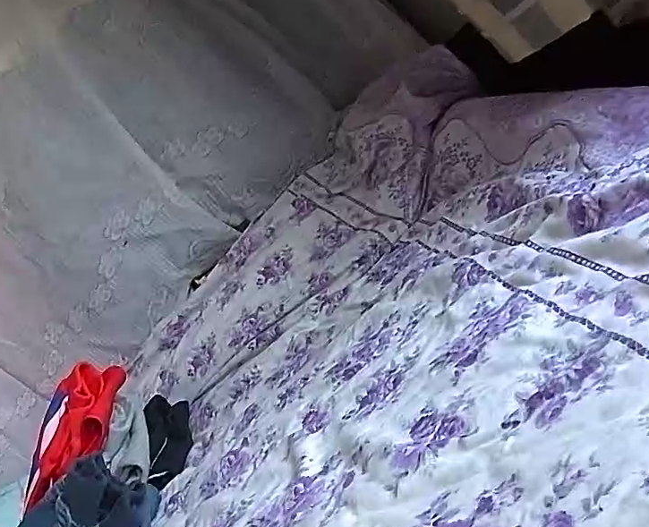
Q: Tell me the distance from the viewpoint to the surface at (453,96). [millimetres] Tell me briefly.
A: The surface at (453,96) appears at a camera distance of 684 mm.
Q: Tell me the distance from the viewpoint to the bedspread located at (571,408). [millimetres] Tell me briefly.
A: The bedspread located at (571,408) appears at a camera distance of 200 mm.
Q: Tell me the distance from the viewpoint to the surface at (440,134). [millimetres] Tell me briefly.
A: The surface at (440,134) appears at a camera distance of 681 mm.
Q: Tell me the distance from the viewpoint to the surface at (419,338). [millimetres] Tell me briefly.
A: The surface at (419,338) appears at a camera distance of 387 mm.
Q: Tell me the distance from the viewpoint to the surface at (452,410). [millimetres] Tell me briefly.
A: The surface at (452,410) appears at a camera distance of 266 mm.
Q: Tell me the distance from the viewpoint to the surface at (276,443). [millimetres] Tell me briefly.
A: The surface at (276,443) appears at a camera distance of 419 mm.
